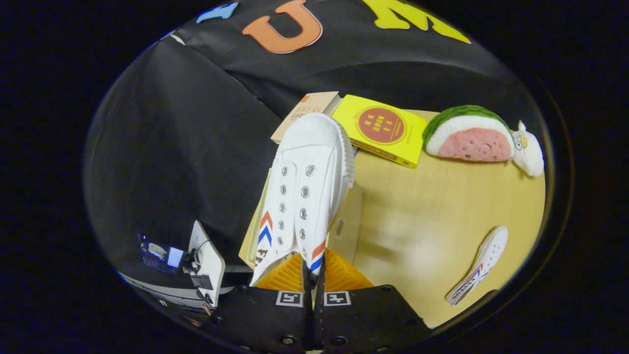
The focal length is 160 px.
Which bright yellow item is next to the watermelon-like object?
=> A yellow box or book with a red circle
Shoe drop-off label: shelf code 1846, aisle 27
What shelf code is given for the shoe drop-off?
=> Shelf code 1846
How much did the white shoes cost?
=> I can't tell the price of the shoes from the photo.
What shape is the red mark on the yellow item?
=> Round, like a circle
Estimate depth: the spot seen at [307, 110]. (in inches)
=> 20.0 in
